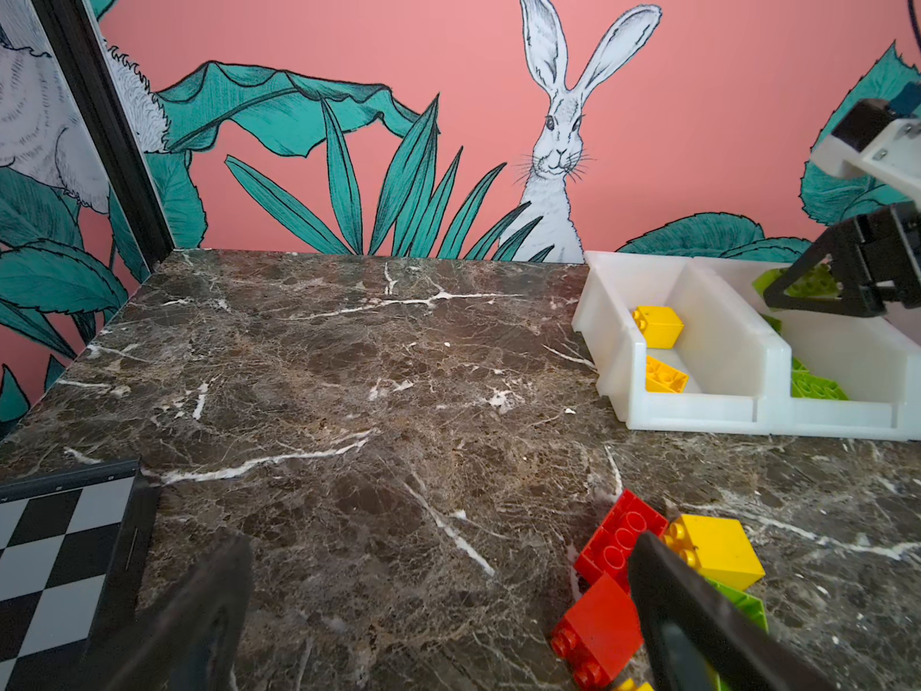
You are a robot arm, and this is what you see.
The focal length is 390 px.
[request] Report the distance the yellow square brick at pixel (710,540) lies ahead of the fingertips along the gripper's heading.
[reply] approximately 0.100m
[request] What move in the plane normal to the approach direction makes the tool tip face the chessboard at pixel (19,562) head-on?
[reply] 0.219m left and 0.104m down
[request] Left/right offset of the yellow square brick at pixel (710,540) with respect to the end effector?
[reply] 0.171m right
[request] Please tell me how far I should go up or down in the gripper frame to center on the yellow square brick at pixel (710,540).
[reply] 0.130m down
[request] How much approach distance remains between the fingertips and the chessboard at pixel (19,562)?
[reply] approximately 0.068m
